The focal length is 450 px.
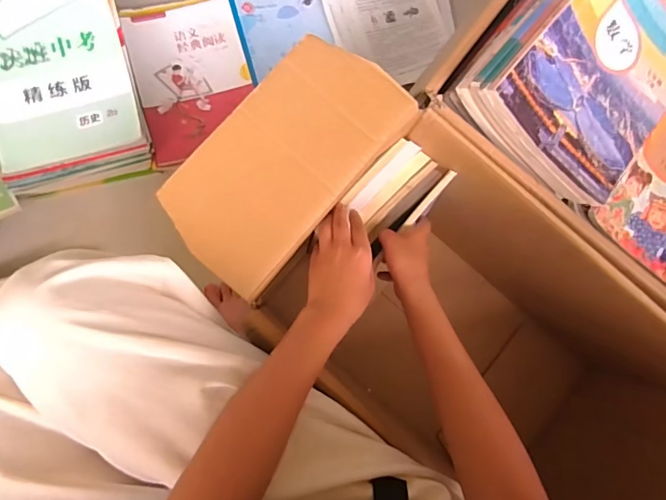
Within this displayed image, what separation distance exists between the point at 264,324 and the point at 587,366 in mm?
529

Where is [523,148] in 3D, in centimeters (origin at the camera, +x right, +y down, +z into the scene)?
(21.4, -11.4, 50.5)

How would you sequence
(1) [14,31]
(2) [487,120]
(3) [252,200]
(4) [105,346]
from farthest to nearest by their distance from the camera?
(1) [14,31]
(2) [487,120]
(3) [252,200]
(4) [105,346]

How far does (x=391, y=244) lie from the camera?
51.4 centimetres

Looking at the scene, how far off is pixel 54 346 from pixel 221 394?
134 mm

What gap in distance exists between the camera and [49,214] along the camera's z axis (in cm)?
74.1

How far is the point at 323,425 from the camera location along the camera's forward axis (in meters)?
0.423

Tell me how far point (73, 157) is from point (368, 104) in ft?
1.422

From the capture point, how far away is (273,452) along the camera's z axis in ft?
1.167

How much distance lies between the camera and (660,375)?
0.591 m

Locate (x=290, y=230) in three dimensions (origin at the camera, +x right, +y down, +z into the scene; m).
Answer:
(-0.044, -0.021, 0.467)

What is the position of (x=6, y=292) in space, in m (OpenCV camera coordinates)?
(-0.263, 0.034, 0.364)

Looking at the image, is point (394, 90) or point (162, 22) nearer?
point (394, 90)

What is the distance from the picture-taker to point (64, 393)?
349mm

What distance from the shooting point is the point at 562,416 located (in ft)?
2.378

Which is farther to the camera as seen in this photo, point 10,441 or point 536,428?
point 536,428

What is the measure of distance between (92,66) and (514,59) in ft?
1.871

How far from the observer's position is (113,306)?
369 millimetres

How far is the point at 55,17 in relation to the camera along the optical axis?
0.645 metres

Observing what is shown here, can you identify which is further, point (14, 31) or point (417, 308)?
point (14, 31)

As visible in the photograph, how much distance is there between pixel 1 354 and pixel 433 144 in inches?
19.47

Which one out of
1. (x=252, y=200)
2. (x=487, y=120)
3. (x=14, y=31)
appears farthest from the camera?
(x=14, y=31)

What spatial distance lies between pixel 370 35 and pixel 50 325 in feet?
2.315
